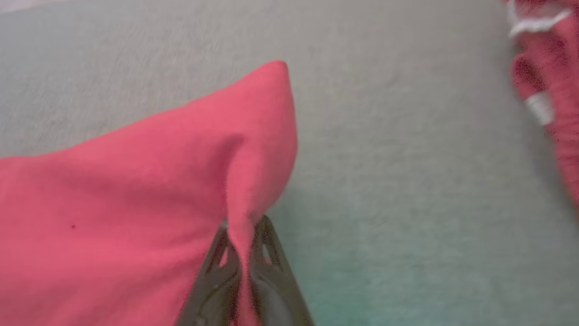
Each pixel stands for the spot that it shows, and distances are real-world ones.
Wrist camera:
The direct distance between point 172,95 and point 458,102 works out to 0.161 m.
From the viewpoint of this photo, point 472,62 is 0.203 m away.
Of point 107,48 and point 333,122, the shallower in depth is point 333,122.
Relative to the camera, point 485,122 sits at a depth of 0.179 m.
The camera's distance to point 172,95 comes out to 0.196 m.
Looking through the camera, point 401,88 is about 0.192 m away.
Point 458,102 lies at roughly 0.186 m from the camera.
